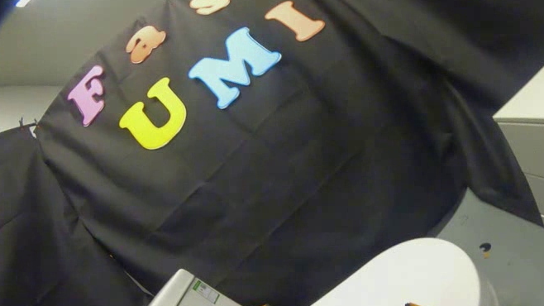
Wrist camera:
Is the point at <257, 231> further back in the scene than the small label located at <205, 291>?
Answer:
yes
